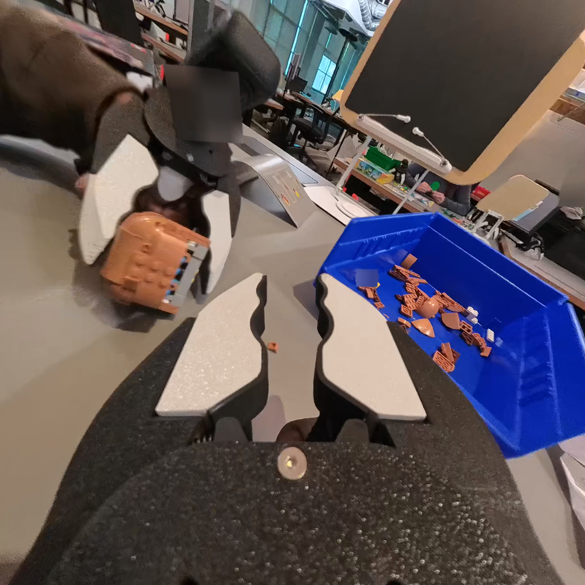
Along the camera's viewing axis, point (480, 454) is 6 cm out.
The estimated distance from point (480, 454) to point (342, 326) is 5 cm.
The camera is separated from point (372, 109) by 50 cm.
